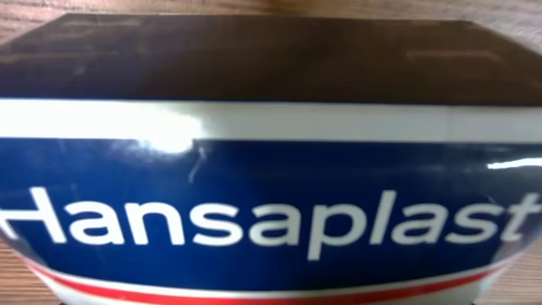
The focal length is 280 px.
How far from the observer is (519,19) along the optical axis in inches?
3.28

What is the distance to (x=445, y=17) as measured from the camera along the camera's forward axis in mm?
81

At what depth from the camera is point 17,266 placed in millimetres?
110

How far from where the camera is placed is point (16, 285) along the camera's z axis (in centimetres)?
11.6
